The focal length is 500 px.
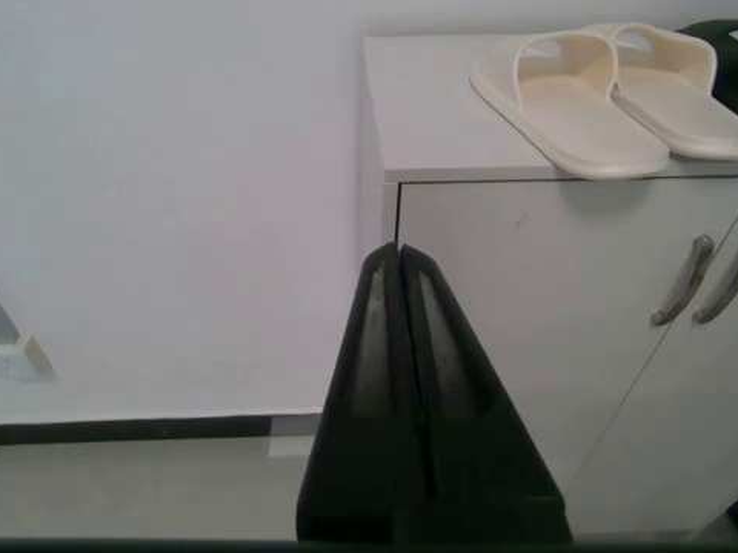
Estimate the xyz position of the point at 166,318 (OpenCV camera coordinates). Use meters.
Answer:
(-0.282, 0.059, 0.693)

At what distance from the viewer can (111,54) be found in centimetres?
48.4

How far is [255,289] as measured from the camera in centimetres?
67.1

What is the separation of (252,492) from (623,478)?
1.832ft

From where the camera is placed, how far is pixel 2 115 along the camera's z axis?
0.507m

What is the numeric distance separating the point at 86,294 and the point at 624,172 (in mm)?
643

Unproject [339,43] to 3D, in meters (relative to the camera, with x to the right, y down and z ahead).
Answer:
(-0.030, -0.231, 0.497)

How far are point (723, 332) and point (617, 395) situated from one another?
0.105 metres

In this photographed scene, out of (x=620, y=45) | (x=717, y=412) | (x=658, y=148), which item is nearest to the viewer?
(x=658, y=148)

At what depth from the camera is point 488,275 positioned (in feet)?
1.173

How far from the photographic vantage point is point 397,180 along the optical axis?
295mm

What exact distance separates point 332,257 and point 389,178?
1.175 feet

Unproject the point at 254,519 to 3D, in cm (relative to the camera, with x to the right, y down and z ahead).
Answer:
(-18.4, 39.2, 79.6)

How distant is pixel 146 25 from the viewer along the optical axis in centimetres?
47.3

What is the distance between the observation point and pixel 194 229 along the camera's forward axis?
1.991ft

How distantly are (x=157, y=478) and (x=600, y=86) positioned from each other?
2.773 feet

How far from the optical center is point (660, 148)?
0.288 metres

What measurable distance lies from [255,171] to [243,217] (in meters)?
0.063

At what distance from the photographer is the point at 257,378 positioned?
31.10 inches

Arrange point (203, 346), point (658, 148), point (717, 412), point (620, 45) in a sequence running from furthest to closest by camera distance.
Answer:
point (203, 346) → point (717, 412) → point (620, 45) → point (658, 148)

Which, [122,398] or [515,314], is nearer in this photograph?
[515,314]

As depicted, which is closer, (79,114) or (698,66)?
(698,66)

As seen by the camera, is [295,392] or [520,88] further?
[295,392]
